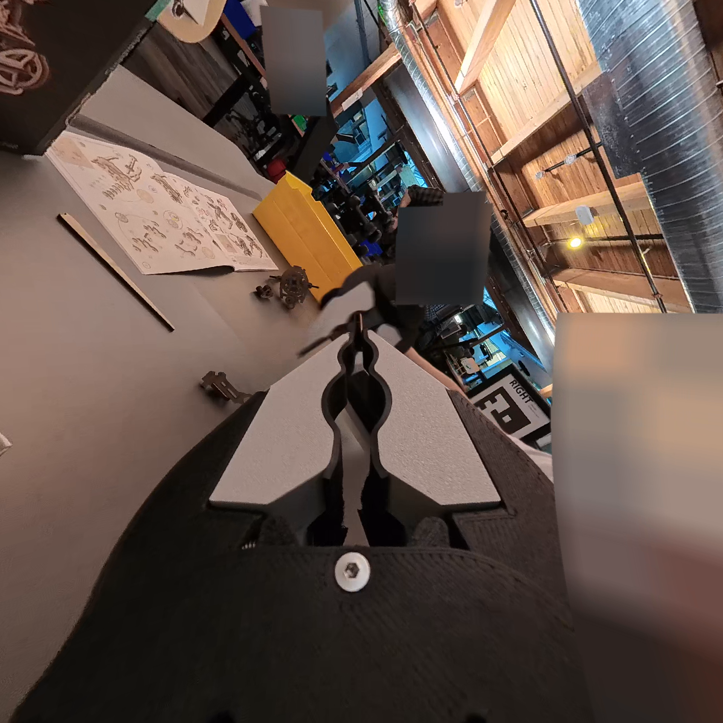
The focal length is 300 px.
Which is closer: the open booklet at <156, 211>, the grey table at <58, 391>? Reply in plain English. The open booklet at <156, 211> and the grey table at <58, 391> differ in depth, and the closer of them is the grey table.
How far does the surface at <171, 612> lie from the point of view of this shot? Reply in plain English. The camera is separated from the surface at <171, 612> by 0.046 meters.
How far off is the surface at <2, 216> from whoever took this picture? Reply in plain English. Along the camera's viewing axis, the surface at <2, 216> is 0.183 meters out.
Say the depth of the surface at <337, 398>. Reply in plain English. The picture puts the surface at <337, 398> at a depth of 0.103 meters.
